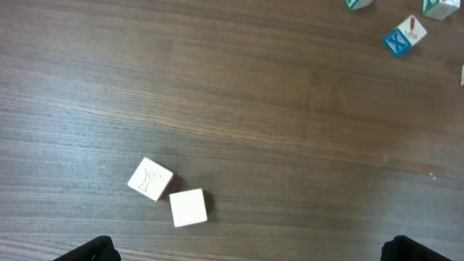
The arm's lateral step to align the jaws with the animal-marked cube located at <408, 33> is 184 mm right.
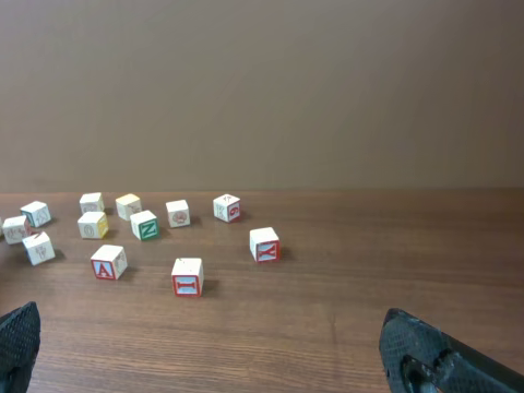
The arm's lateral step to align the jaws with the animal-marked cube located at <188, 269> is 26 mm left.
